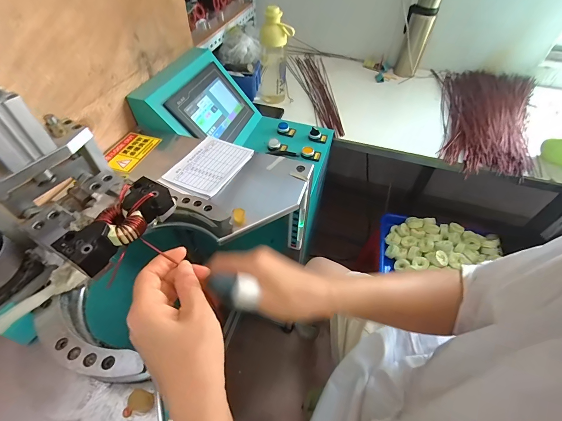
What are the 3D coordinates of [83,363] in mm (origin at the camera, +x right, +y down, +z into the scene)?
(-175, 136, 250)

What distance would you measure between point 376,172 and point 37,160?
1316 mm

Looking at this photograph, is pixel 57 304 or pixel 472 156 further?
pixel 472 156

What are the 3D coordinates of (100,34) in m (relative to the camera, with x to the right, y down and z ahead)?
(-0.284, -0.276, 0.443)

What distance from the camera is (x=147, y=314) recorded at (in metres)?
0.210

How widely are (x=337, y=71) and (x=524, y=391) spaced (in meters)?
1.071

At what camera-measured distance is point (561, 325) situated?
7.44 inches

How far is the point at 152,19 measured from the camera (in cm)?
54.0

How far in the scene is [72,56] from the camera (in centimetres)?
41.4

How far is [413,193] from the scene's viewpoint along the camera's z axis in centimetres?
141.6

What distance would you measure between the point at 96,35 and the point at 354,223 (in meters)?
1.107

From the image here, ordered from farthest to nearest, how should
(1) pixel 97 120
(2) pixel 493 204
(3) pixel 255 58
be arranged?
(2) pixel 493 204 > (3) pixel 255 58 > (1) pixel 97 120

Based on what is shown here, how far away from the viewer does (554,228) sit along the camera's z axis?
0.696 m

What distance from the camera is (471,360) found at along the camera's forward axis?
24.6cm

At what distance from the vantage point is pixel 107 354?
25.5cm

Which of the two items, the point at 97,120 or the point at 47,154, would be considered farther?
the point at 97,120

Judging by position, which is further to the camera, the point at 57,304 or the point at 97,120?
the point at 97,120

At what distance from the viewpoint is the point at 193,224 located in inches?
15.65

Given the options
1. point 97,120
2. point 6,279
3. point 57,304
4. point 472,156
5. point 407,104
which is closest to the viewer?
point 6,279

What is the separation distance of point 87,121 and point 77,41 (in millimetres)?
114

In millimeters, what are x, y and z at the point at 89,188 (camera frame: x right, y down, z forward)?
(-206, -24, 304)

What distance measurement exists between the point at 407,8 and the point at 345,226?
2.725ft

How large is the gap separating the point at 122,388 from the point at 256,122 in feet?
2.054
